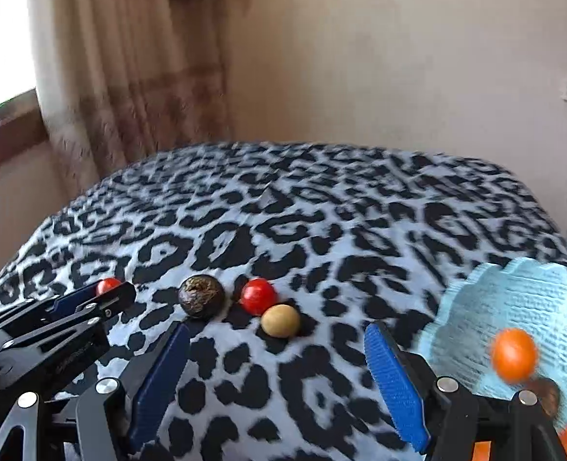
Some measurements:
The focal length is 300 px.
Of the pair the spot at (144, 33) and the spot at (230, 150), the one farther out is the spot at (144, 33).
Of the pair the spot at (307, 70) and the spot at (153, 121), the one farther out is the spot at (307, 70).
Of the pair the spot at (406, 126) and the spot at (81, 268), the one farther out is the spot at (406, 126).
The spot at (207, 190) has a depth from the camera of 42 centimetres.
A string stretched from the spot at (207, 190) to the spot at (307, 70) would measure 93 centimetres.
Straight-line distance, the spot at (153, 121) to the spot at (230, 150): 60 centimetres.
